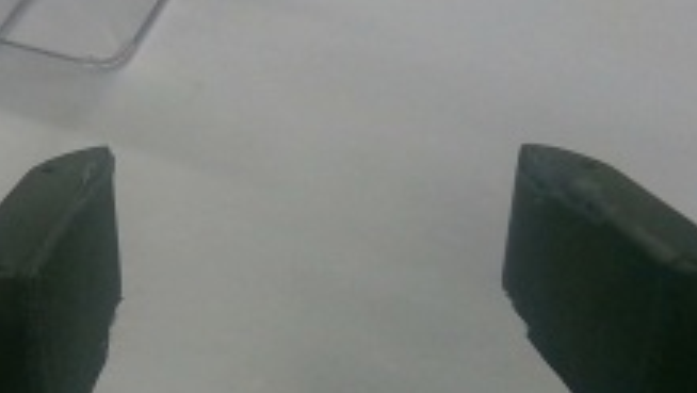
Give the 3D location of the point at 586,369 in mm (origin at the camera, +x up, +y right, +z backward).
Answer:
(-20, 28, -86)

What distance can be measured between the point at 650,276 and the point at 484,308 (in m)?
0.086

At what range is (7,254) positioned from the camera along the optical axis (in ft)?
0.231

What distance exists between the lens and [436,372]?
15.2 centimetres

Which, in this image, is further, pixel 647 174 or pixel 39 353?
pixel 647 174

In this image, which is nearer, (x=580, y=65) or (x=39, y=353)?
(x=39, y=353)

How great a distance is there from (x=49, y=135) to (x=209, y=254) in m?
0.060

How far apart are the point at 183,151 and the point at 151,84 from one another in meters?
0.026

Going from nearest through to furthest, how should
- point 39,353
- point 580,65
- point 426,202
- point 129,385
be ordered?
point 39,353 < point 129,385 < point 426,202 < point 580,65

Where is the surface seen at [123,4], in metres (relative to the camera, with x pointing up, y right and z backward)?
(0.055, -0.065, -0.194)

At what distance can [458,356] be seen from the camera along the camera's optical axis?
0.504ft

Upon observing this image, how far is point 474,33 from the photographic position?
20.3 centimetres

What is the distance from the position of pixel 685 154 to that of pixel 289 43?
10.7 centimetres

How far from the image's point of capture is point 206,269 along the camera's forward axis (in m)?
0.163

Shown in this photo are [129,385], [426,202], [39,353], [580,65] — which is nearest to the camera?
[39,353]

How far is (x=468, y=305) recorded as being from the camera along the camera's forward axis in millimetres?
160

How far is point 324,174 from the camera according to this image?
0.583 feet

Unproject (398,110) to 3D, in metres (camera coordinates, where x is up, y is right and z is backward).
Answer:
(0.023, 0.013, -0.189)

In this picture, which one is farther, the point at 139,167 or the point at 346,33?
the point at 346,33

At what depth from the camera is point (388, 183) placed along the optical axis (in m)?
0.177

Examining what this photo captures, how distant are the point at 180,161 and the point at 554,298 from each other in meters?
0.115

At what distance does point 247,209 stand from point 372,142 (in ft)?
0.123

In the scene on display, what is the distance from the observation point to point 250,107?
0.189 metres
